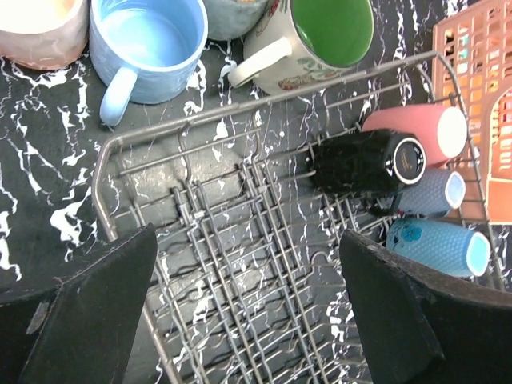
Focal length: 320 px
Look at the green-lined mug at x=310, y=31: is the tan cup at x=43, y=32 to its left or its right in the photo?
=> Left.
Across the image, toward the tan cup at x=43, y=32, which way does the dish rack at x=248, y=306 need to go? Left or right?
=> Left.
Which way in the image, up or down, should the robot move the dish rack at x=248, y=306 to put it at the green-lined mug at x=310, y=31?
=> Up.
